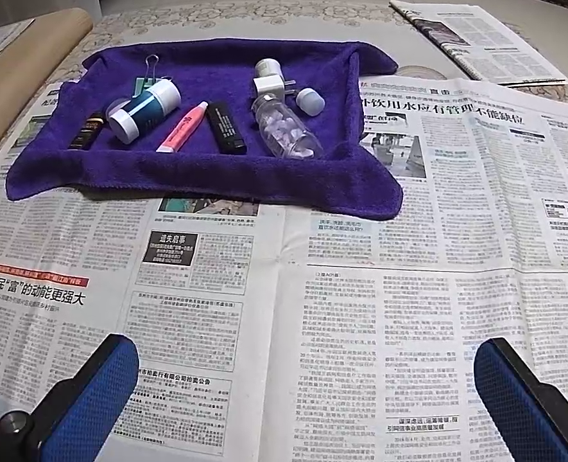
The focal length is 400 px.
So which is further, pixel (x=368, y=72) or pixel (x=6, y=450)?
pixel (x=368, y=72)

the depth at pixel (x=357, y=247)? In cm, please. Just the number.
30.5

From the camera's point of view, which is nearer: pixel (x=81, y=395) or pixel (x=187, y=112)?
pixel (x=81, y=395)

how far pixel (x=357, y=247) from pixel (x=545, y=321)
In cm, please. Just the number.
16.6

Looking at this photo, what's the depth of pixel (x=21, y=335)? In cm, please. Just the number.
26.7

Estimate the distance that separates pixel (x=81, y=395) and pixel (x=368, y=72). In cm, please. Just the number.
45.3

